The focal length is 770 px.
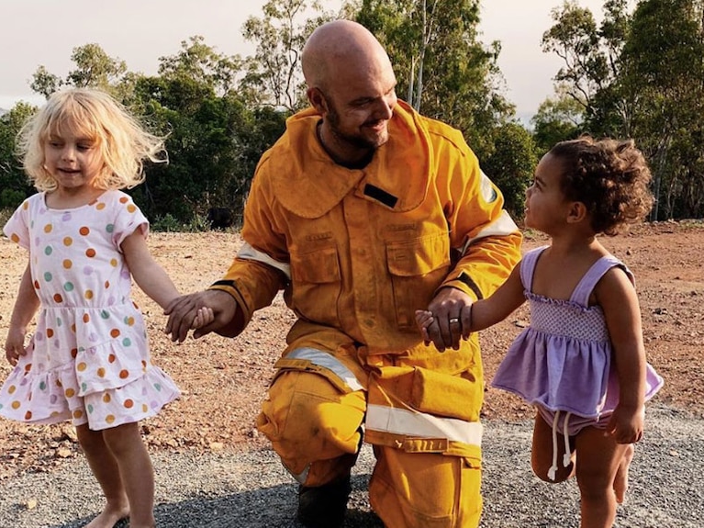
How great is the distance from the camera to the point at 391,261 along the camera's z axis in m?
2.73

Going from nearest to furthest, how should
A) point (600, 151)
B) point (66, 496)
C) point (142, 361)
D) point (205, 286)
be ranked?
point (600, 151)
point (142, 361)
point (66, 496)
point (205, 286)

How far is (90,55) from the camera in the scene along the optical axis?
2361 centimetres

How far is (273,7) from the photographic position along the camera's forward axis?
22.6 metres

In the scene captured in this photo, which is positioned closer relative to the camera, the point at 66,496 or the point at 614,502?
the point at 614,502

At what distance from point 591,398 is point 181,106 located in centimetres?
2213

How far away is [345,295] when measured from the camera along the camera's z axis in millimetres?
2788

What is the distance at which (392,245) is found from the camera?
2729 millimetres

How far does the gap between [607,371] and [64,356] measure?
1719mm

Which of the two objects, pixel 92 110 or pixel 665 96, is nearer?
pixel 92 110

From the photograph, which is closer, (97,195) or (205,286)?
(97,195)

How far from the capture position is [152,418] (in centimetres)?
387

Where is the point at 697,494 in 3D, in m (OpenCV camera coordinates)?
(1.34, 0.90, 2.97)

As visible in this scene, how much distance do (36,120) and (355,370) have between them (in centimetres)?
140

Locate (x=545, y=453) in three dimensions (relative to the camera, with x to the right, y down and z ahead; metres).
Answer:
(0.62, 0.61, 2.45)

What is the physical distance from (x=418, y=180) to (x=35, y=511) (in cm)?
192

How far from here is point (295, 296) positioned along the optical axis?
9.59ft

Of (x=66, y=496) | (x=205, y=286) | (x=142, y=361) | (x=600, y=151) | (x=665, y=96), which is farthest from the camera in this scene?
(x=665, y=96)

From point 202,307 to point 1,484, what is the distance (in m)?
1.34

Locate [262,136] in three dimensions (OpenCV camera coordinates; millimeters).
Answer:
(-2484, -3561, 21483)

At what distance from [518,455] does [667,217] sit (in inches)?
811

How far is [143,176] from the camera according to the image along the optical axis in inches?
114

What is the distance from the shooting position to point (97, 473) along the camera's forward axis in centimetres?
275
